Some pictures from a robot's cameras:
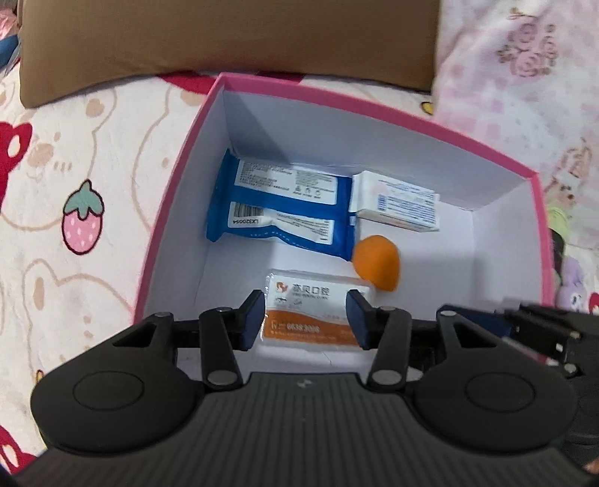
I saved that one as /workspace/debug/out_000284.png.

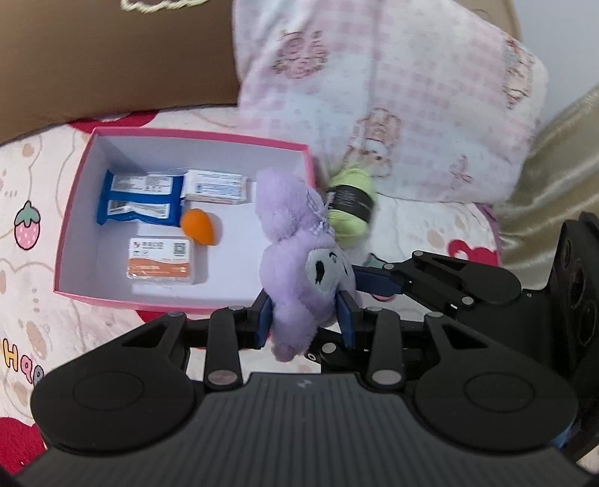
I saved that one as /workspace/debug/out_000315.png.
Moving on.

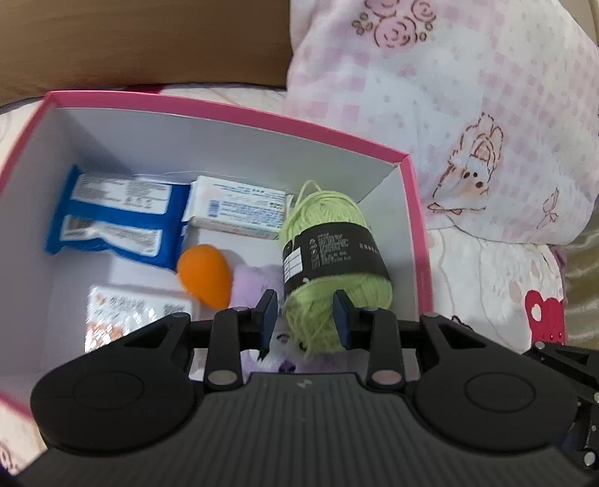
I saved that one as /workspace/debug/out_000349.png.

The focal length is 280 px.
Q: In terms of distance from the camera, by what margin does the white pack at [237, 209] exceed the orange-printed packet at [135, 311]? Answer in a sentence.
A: Compared with the orange-printed packet at [135, 311], the white pack at [237, 209] is farther from the lens by 6.3 centimeters.
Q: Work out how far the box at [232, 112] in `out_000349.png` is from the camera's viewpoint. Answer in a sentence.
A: From where the picture was taken, the box at [232, 112] in `out_000349.png` is about 16.7 centimeters away.
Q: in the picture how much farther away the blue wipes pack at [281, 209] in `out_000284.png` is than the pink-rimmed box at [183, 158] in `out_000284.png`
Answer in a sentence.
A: Subtracting the depth of the pink-rimmed box at [183, 158] in `out_000284.png` from that of the blue wipes pack at [281, 209] in `out_000284.png` gives 8.5 centimeters.
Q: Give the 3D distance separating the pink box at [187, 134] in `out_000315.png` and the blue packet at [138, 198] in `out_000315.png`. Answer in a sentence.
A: The direct distance between the pink box at [187, 134] in `out_000315.png` and the blue packet at [138, 198] in `out_000315.png` works out to 11.5 centimeters.
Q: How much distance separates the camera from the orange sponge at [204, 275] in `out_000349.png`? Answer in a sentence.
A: The orange sponge at [204, 275] in `out_000349.png` lies at roughly 19.2 centimeters from the camera.
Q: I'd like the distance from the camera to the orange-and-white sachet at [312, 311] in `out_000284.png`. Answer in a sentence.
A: The estimated depth of the orange-and-white sachet at [312, 311] in `out_000284.png` from the camera is 20.4 centimeters.
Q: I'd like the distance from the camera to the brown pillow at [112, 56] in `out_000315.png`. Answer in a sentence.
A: The brown pillow at [112, 56] in `out_000315.png` appears at a camera distance of 27.6 centimeters.
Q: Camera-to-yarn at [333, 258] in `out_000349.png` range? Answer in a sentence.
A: The distance between the camera and the yarn at [333, 258] in `out_000349.png` comes out to 18.1 centimeters.
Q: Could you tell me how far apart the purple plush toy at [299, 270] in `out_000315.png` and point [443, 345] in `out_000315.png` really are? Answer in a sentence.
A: The segment joining the purple plush toy at [299, 270] in `out_000315.png` and point [443, 345] in `out_000315.png` has a length of 8.4 centimeters.
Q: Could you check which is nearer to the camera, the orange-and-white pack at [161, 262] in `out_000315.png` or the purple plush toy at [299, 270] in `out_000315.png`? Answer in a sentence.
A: Weighing the orange-and-white pack at [161, 262] in `out_000315.png` against the purple plush toy at [299, 270] in `out_000315.png` for camera distance, the nearer is the purple plush toy.
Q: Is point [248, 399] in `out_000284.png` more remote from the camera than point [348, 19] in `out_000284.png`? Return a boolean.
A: False
